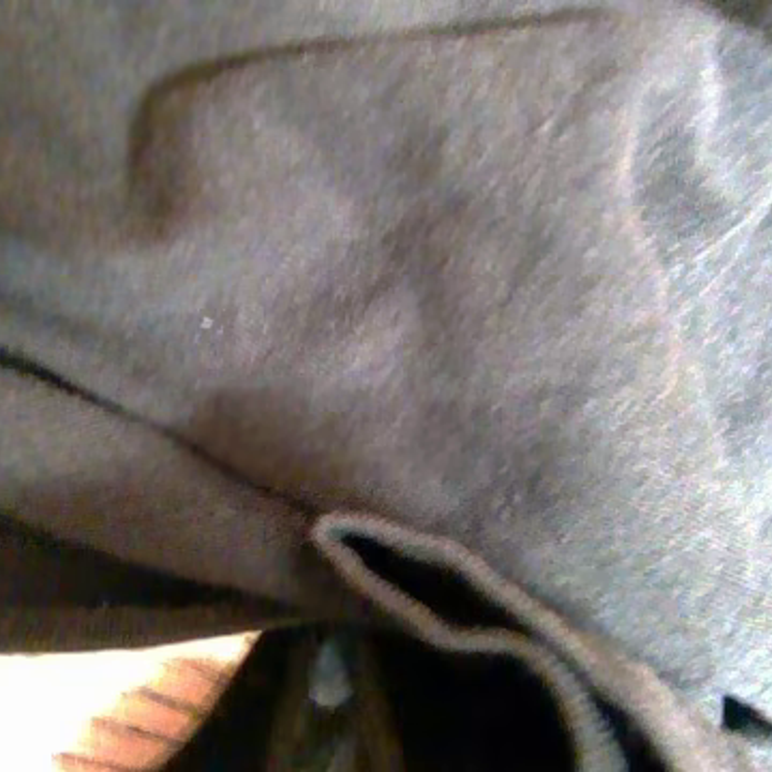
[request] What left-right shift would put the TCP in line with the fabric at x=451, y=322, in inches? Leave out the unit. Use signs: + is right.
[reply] +0.7
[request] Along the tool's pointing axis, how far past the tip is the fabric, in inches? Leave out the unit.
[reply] 0.9
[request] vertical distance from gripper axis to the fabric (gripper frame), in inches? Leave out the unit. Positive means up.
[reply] +1.5
